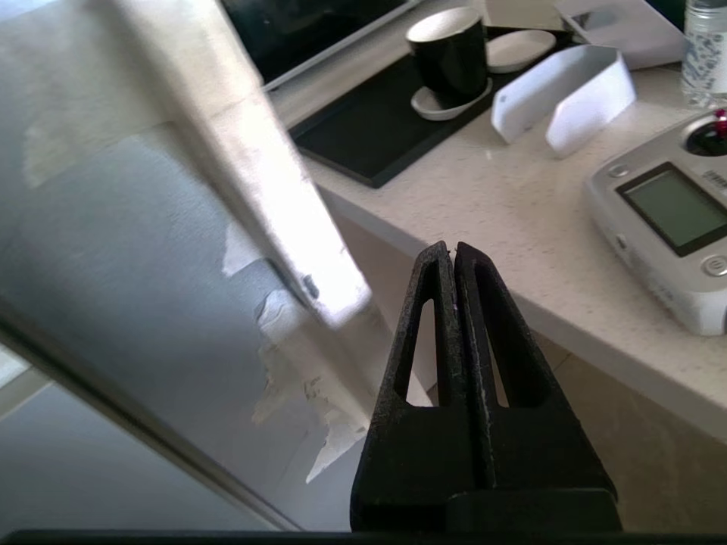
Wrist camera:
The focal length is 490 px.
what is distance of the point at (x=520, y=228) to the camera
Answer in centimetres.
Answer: The point at (x=520, y=228) sits about 42.5 centimetres away.
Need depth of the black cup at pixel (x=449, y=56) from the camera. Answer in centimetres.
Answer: Depth: 56.4 centimetres.
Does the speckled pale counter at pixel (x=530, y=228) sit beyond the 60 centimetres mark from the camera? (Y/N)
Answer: N.
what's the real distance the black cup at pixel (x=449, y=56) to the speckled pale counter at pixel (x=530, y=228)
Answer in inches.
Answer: Roughly 10.3 inches in a straight line.
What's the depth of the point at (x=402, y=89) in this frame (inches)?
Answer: 28.0 inches from the camera.
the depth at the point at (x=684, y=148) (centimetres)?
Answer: It's about 34.8 centimetres away.
